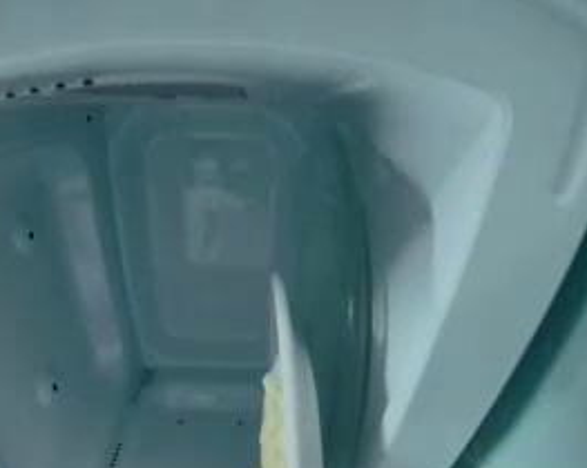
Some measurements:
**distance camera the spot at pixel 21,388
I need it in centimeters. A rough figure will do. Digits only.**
18

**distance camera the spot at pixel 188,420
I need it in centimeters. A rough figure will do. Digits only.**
31

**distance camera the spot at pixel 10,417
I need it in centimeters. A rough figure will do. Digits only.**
16

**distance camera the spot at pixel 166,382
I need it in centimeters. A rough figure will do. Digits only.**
34

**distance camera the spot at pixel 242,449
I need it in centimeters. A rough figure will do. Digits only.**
28

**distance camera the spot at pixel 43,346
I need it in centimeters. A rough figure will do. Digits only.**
22

